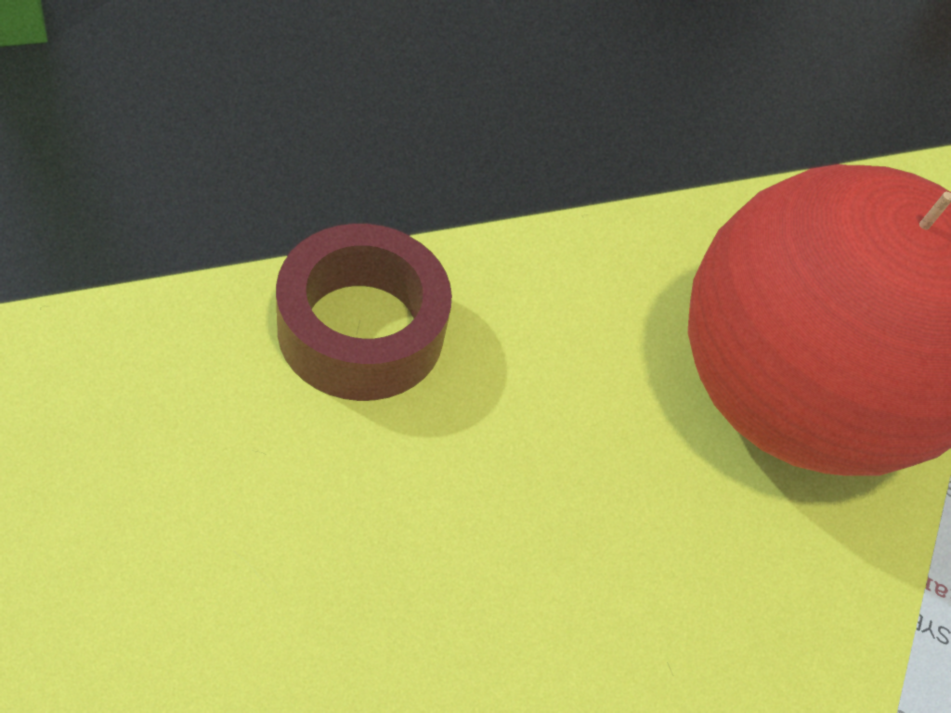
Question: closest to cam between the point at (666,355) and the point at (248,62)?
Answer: The point at (666,355).

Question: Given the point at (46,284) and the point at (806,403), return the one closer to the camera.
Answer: The point at (806,403).

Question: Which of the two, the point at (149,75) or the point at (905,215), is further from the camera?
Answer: The point at (149,75).

